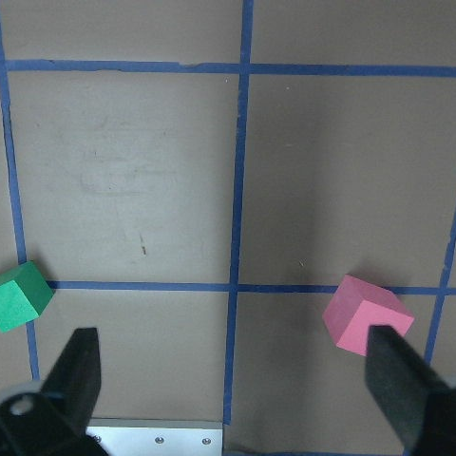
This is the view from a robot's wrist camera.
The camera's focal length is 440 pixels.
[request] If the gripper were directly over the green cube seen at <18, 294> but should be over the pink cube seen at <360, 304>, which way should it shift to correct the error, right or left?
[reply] Right
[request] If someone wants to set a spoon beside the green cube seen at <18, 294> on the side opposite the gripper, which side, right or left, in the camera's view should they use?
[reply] Left
